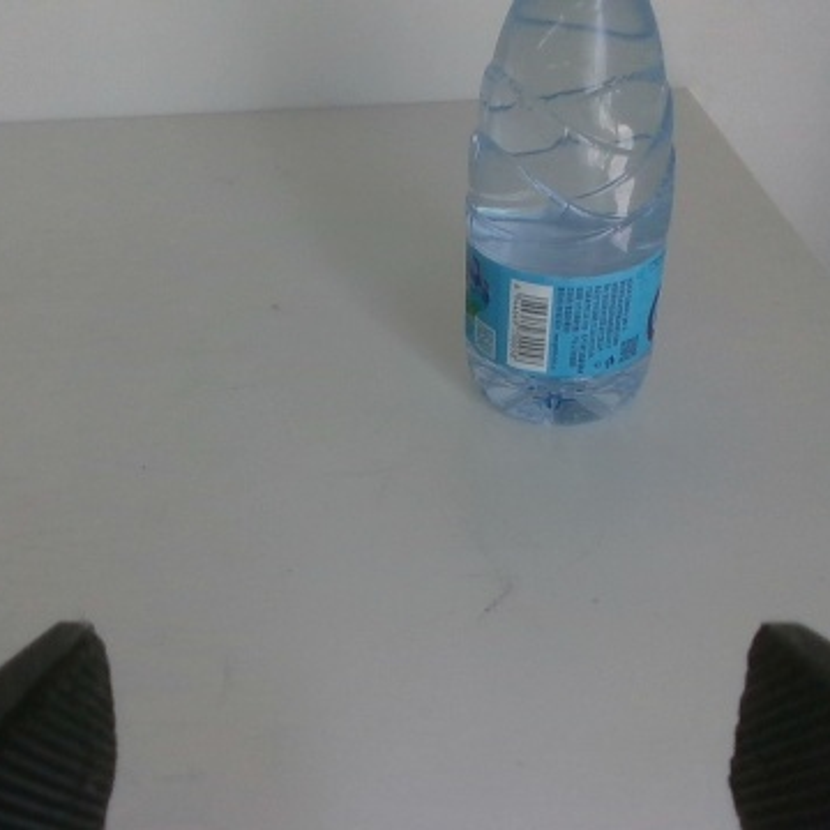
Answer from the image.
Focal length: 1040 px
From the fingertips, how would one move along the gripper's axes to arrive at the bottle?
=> Right by 50 mm; up by 40 mm; forward by 216 mm
